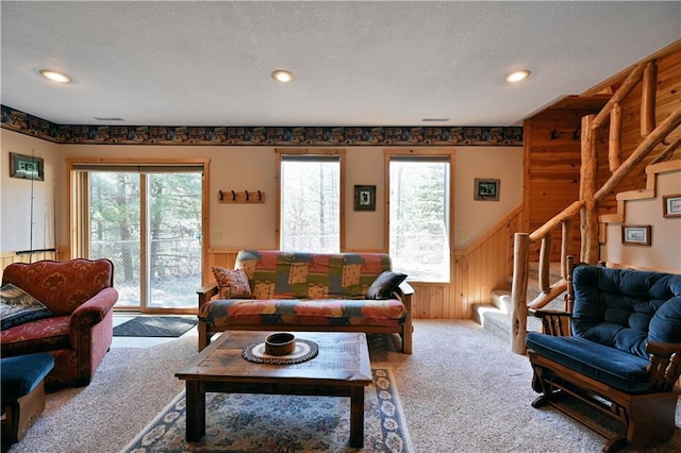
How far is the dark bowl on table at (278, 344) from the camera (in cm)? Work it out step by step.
Edge pixels: (264, 344), (295, 344)
Real size ≈ 19.3 cm
Apparent size = 295 - 264 = 31 px
Focal length ≈ 300 px
Depth = focal length · real size / apparent size = 300 · 19.3 / 31 = 186.8 cm
